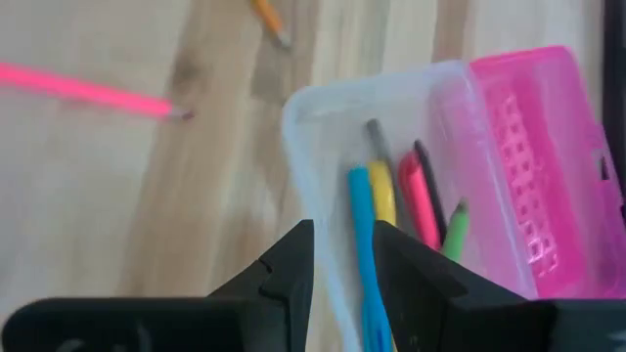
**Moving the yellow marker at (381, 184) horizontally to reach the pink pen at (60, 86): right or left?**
Left

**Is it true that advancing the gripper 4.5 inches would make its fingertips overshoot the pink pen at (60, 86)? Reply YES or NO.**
YES

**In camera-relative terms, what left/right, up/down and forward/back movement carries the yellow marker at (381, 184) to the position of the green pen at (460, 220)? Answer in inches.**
Right: 2.3 inches, down: 1.0 inches, forward: 0.7 inches

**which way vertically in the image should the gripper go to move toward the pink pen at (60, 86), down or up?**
Up

